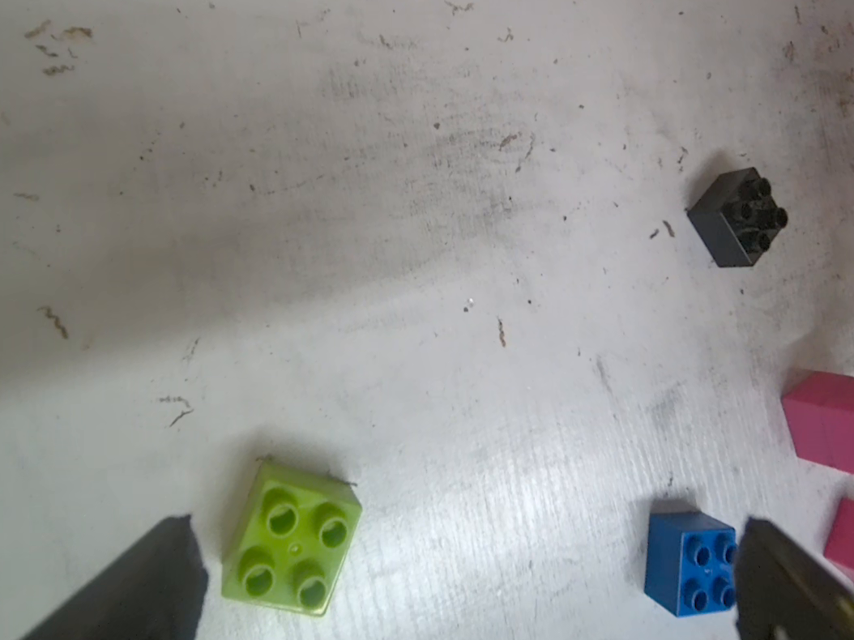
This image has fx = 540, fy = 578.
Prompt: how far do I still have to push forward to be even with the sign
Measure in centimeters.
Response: Not in this picture.

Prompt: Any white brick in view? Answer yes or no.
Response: No.

